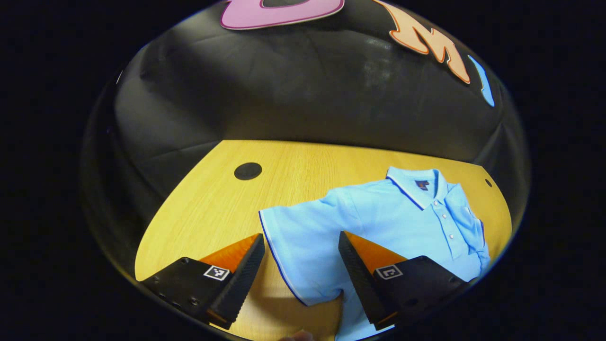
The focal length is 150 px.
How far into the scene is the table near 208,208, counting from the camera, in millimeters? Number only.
182

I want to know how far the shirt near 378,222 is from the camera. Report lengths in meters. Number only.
0.172

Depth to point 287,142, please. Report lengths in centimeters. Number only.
35.2

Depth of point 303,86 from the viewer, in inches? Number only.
9.9

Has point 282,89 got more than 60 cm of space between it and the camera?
no

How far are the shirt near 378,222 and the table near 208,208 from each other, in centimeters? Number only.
23.7

